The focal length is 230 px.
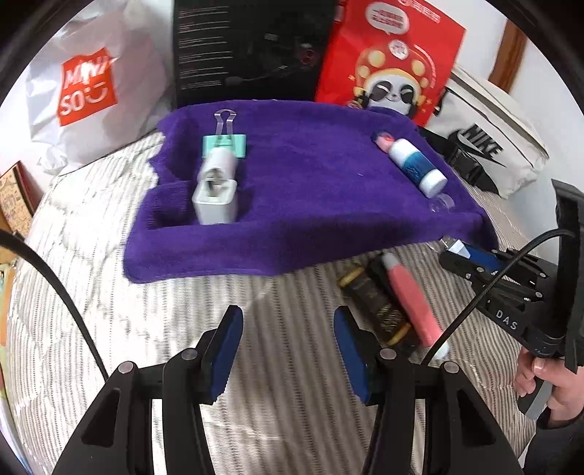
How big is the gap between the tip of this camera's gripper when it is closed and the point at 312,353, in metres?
0.03

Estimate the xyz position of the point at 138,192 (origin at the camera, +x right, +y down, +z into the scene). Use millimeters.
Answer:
(-152, -63, 185)

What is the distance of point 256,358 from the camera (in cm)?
12.8

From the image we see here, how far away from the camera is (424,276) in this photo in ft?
0.57

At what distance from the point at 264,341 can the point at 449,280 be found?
17.8cm

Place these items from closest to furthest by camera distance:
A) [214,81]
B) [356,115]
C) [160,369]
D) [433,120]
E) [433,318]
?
[160,369]
[433,318]
[214,81]
[356,115]
[433,120]

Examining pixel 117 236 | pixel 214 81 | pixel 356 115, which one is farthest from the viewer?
pixel 356 115

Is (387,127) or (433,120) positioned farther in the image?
(433,120)

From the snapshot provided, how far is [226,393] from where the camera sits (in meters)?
0.11

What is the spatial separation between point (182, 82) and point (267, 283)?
11.33 inches

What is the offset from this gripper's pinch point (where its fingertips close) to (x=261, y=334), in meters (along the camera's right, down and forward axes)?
(-0.017, 0.017, 0.005)

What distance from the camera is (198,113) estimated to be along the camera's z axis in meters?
0.22

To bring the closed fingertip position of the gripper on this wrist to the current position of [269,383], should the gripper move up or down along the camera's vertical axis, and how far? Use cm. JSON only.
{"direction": "down", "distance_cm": 4.5}

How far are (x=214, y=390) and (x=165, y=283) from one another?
0.344 feet

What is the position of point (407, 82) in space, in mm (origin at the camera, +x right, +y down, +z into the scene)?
(193, -275, 242)

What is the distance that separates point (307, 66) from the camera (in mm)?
233

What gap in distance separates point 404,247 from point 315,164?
4.93 inches

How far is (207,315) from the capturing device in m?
0.14

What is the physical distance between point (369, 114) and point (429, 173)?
0.13 metres

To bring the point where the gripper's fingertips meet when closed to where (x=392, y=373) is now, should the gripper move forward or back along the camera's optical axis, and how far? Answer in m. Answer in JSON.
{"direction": "back", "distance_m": 0.068}

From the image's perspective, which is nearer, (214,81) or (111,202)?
(111,202)

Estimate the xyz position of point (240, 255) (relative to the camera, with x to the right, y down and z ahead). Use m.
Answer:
(-0.030, 0.001, 0.141)

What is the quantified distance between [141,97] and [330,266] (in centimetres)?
29.8

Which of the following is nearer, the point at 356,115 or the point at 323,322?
the point at 323,322

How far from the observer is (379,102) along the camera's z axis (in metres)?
0.28

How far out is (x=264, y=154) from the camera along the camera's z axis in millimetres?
223

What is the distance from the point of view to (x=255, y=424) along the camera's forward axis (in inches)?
4.13
